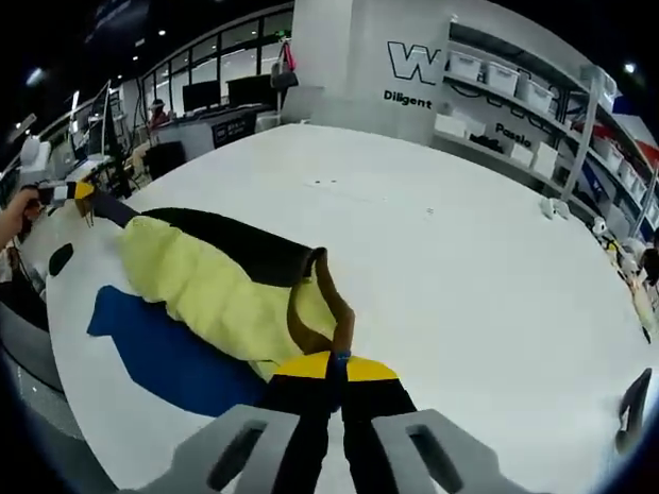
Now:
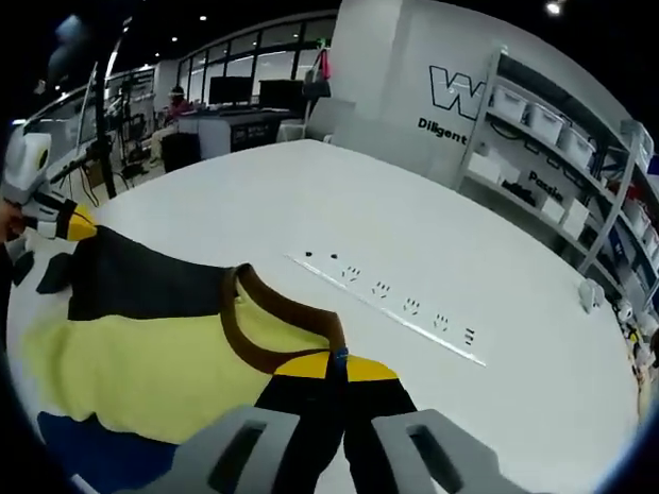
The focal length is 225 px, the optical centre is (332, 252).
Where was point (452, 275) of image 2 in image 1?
[415, 187]
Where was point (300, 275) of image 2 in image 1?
[316, 192]
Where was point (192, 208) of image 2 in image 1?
[226, 176]
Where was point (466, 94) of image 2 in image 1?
[424, 62]
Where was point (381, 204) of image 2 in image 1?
[358, 156]
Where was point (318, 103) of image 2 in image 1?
[288, 93]
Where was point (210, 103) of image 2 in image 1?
[186, 111]
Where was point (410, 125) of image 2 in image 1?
[377, 99]
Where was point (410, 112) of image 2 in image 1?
[375, 86]
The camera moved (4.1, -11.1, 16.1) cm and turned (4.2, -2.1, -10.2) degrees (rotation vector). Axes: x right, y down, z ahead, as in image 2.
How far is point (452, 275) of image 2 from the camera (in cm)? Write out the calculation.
Match in image 1: (415, 187)
Lens distortion: too large to triangulate
Estimated depth ≈ 30.6 cm
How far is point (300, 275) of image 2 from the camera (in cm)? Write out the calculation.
Match in image 1: (316, 192)
Lens distortion: small
With the camera's turn undone = (316, 192) rotated by (-4.2, 2.1, 10.2) degrees = (334, 208)
Parallax in y = 208 − 275 = -67 px
Pixels from centre = 208 − 252 = -44 px
Depth = (focal length × move down − pixels from centre × move ahead) / parallax = (225 × (-11.1) − (-44) × 16.1) / (-67) = (-2497.5 − (-708.4)) / (-67) = -1789.1 / (-67) = 26.7 cm
